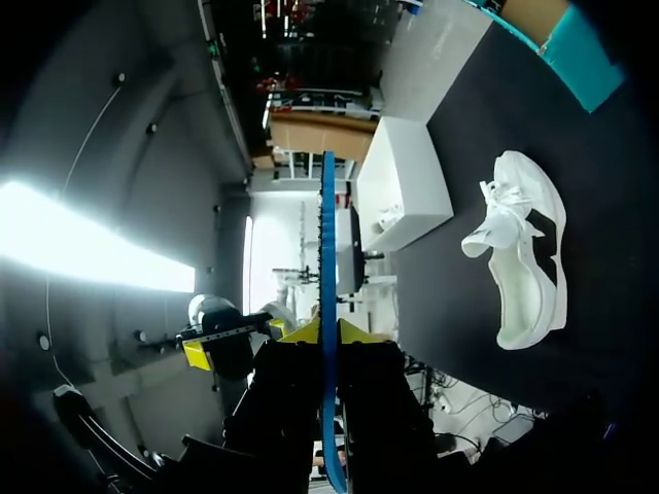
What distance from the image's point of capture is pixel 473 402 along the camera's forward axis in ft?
3.212

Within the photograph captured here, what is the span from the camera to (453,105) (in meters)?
0.396

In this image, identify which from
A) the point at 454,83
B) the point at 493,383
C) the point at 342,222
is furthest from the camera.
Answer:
the point at 342,222

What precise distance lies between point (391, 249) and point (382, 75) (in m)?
3.226

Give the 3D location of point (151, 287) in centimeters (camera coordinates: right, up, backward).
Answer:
(-154.4, -38.6, -138.0)

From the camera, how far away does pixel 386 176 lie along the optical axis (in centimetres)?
68.2

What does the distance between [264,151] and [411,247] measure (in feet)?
15.197

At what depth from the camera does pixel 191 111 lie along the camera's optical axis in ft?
8.018

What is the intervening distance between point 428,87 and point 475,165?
1866 mm

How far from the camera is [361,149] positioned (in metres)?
3.371

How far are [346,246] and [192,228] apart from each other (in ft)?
10.248

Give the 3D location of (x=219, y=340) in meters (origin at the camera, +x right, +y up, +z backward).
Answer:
(-0.158, -0.138, -0.258)

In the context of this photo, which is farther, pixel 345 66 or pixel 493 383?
pixel 345 66

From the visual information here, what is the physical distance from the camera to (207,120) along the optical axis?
289.2 cm

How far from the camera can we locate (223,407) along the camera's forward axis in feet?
12.020

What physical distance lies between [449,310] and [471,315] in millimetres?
86

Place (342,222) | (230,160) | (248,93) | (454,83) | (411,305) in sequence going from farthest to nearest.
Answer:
(230,160) → (248,93) → (342,222) → (411,305) → (454,83)

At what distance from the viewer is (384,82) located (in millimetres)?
2565

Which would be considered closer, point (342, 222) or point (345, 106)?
point (342, 222)

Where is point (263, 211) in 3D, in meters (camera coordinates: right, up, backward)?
(-1.590, 0.735, -4.893)

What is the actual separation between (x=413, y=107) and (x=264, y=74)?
9.638ft

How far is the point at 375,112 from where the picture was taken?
2908 mm

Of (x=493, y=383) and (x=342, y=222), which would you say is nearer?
(x=493, y=383)
